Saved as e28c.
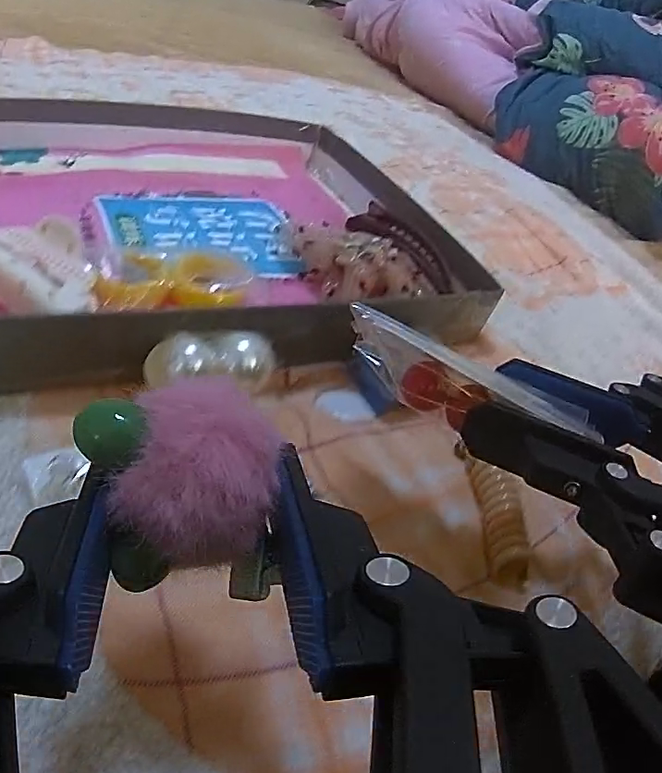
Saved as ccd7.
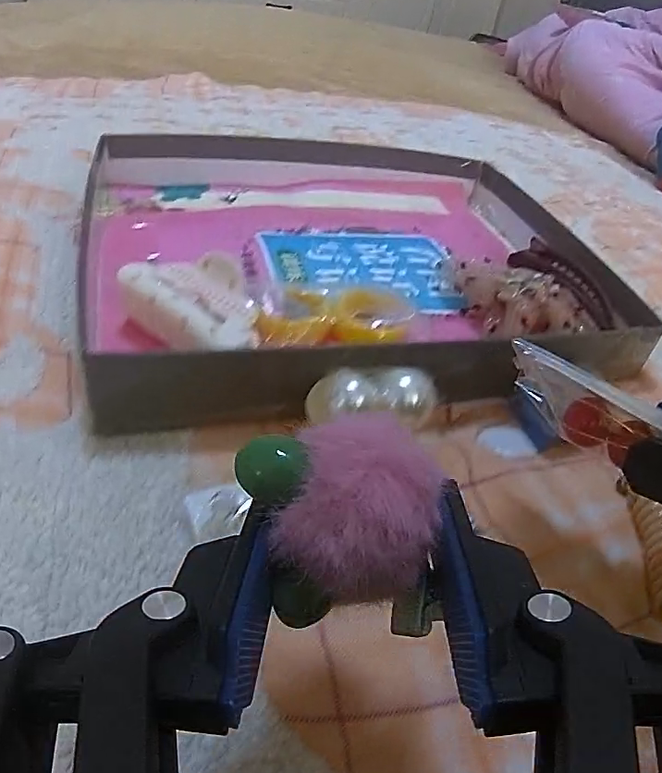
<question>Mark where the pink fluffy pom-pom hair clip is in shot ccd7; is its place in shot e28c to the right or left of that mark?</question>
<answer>left</answer>
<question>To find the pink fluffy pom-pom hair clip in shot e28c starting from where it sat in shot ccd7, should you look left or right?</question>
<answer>left</answer>
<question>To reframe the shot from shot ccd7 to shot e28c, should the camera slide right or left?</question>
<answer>right</answer>
